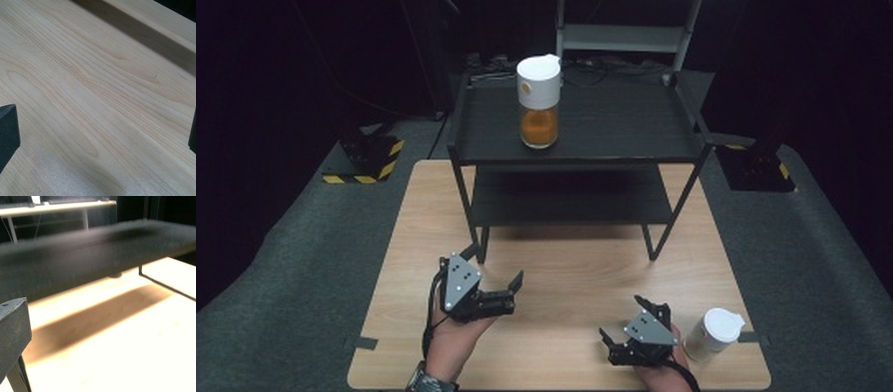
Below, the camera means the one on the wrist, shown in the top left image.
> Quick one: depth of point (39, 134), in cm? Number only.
17
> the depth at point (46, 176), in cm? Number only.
15
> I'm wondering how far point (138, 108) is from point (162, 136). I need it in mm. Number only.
45
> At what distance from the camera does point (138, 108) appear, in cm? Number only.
24
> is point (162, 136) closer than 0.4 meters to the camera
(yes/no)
Yes.
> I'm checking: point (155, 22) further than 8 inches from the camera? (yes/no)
Yes.
